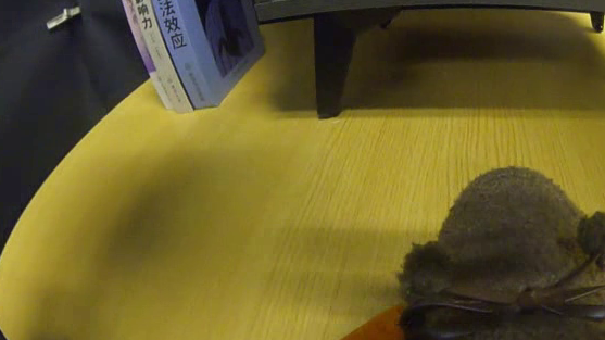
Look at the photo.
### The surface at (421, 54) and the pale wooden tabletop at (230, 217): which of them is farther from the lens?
the surface at (421, 54)

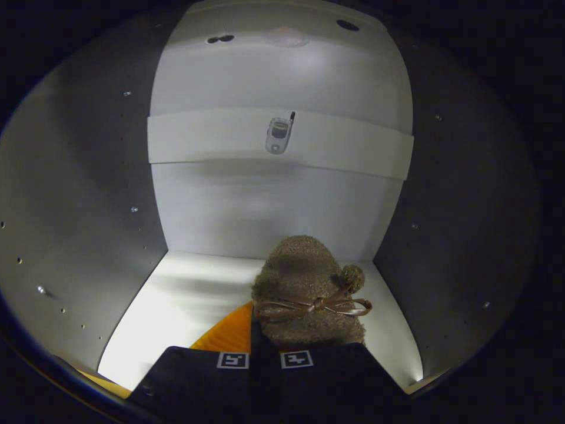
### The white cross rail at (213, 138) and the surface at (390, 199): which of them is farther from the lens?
the surface at (390, 199)

